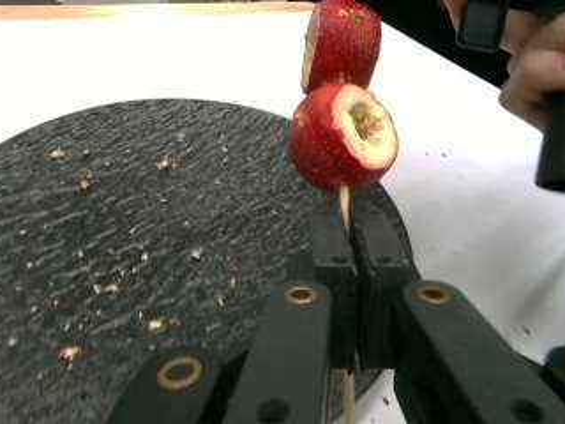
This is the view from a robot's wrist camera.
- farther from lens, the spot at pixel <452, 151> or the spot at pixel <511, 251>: spot at pixel <452, 151>
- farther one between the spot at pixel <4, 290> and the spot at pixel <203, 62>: spot at pixel <203, 62>
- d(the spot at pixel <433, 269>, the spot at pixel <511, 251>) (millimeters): 61
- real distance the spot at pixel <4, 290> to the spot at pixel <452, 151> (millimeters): 298
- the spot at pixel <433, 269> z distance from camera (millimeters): 209
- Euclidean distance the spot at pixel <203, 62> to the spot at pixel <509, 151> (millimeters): 278
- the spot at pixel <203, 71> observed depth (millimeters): 332
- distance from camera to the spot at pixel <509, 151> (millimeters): 317
